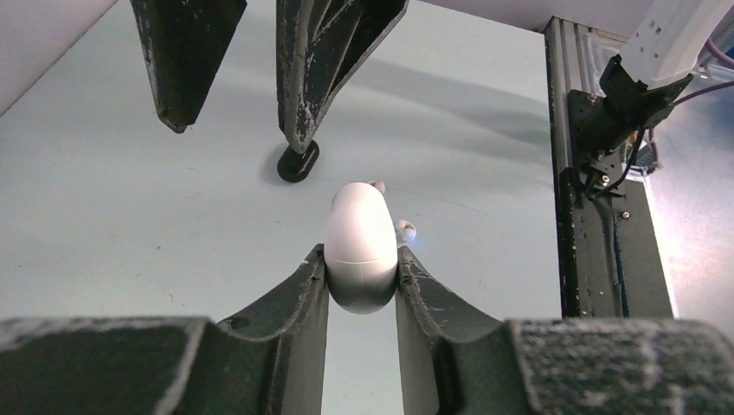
**Question:** Report the depth value at pixel (350, 175).
Options: 25.1 centimeters | 47.7 centimeters
**Answer:** 47.7 centimeters

**Question:** How far away does pixel (181, 327) sit from the point where this was shot?
Options: 1.6 centimeters | 7.4 centimeters | 3.5 centimeters
**Answer:** 3.5 centimeters

**Question:** Pixel (181, 327) from pixel (518, 156), distance?
Options: 85.4 centimeters | 129.8 centimeters | 56.2 centimeters | 37.0 centimeters
**Answer:** 56.2 centimeters

